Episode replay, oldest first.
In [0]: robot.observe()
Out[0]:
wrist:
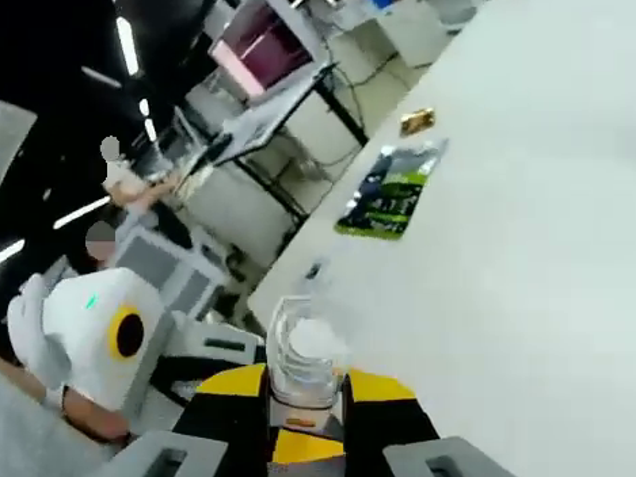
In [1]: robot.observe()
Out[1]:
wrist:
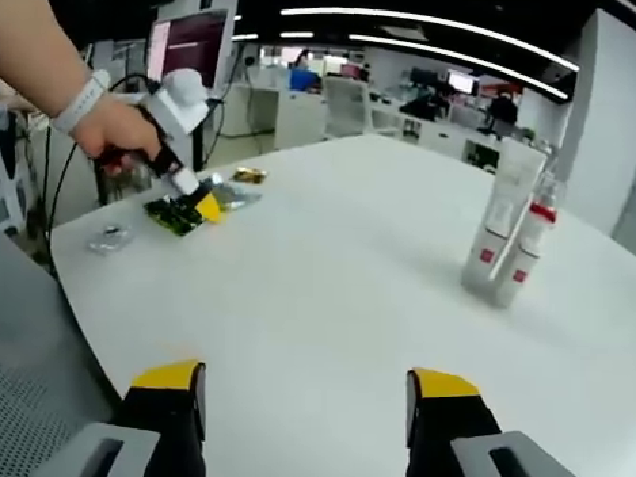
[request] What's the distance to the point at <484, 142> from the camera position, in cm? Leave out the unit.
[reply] 198.8
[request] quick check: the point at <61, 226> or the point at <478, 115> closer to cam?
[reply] point at <61, 226>
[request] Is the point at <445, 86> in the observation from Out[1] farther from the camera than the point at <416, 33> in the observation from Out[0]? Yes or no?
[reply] yes
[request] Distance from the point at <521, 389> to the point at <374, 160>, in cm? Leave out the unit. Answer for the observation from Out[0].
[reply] 35.9
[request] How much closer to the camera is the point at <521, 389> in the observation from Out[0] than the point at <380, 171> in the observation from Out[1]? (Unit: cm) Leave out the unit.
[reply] 54.0
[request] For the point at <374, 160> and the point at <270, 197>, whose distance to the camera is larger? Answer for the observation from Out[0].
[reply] point at <270, 197>
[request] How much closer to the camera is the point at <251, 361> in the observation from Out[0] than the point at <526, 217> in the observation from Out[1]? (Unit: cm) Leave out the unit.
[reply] 11.3
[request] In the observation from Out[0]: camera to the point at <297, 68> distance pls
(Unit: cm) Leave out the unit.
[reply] 56.9
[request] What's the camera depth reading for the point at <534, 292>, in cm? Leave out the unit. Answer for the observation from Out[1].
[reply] 33.6
